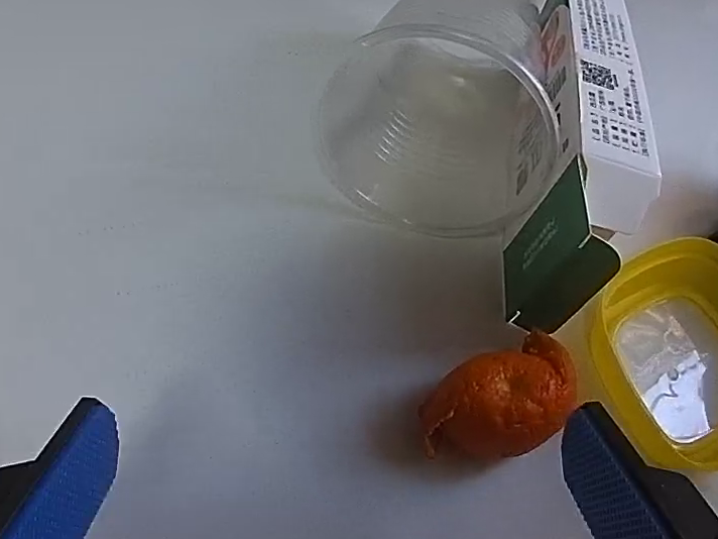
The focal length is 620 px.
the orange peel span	41 mm
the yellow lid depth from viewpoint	176 mm
